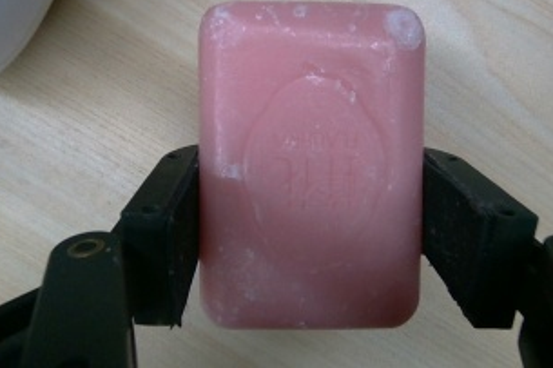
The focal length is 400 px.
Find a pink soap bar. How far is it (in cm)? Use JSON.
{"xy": [312, 64], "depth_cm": 8.0}
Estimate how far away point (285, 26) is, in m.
0.080
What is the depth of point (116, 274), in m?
0.060
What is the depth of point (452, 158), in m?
0.089
